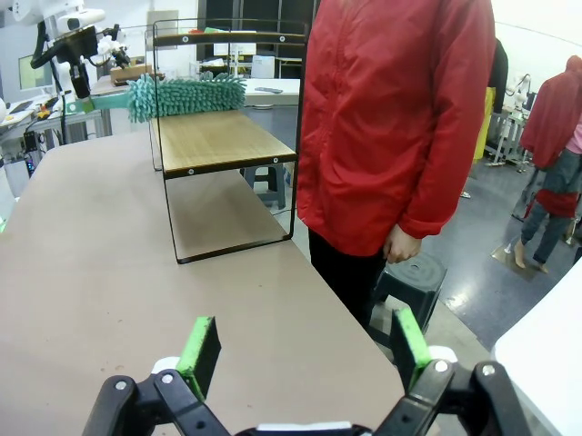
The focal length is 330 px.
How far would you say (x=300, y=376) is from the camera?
1.164 feet

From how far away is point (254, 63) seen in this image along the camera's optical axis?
494.7 cm

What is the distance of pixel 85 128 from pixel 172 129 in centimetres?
248.1

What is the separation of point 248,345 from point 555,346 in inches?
18.80

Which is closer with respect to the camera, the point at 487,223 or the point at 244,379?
the point at 244,379

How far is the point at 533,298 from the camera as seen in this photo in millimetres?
1531

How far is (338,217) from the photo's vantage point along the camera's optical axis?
26.15 inches

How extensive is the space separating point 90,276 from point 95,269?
0.02m

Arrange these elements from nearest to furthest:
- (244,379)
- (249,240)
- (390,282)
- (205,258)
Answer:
(244,379)
(205,258)
(249,240)
(390,282)

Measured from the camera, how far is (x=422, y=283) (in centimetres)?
112.8

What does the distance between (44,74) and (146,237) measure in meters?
3.08

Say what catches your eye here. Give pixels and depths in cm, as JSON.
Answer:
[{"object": "red jacket", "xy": [390, 118], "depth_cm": 53.3}]

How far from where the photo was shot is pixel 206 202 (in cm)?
68.1

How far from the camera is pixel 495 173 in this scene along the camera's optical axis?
10.617 ft

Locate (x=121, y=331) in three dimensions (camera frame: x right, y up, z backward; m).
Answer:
(-0.226, -0.137, -0.378)

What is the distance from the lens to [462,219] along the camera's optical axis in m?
2.26

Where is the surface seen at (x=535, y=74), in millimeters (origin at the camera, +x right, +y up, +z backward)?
(3672, 2324, -3562)

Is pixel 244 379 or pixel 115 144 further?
pixel 115 144
